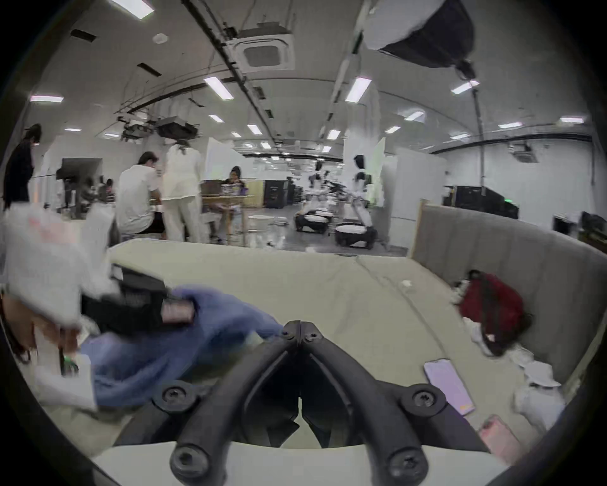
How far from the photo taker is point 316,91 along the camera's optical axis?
15.585ft

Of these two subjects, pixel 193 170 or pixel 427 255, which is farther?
pixel 193 170

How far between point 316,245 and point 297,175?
17.109 ft

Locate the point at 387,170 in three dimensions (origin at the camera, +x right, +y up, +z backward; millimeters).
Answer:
(1585, 1377, -2981)

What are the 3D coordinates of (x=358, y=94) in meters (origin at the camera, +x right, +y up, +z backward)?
(1.278, 3.500, -3.155)

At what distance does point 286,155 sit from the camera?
7121 millimetres

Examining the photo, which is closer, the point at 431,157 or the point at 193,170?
the point at 193,170

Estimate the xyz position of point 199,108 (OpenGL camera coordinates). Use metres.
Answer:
(-3.969, 5.111, -4.797)

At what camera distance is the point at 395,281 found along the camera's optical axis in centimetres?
67.8

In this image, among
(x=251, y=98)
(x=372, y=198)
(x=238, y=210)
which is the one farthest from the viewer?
(x=251, y=98)

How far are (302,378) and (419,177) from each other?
10.775 ft

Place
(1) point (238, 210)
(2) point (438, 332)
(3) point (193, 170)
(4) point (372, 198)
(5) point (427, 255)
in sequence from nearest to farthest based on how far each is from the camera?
(2) point (438, 332) → (5) point (427, 255) → (3) point (193, 170) → (1) point (238, 210) → (4) point (372, 198)

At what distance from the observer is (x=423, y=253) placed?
0.860m

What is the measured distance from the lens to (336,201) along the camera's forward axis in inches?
149.03

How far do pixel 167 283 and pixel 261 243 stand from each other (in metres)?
2.304

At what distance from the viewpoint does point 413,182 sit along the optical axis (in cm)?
252.5

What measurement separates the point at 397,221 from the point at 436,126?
5948 millimetres

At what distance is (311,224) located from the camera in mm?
3630

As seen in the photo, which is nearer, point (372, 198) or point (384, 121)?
point (372, 198)

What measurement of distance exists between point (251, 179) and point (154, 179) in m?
6.180

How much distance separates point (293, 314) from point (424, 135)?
8057mm

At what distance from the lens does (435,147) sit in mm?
5321

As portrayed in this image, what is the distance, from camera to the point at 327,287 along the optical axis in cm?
61.9
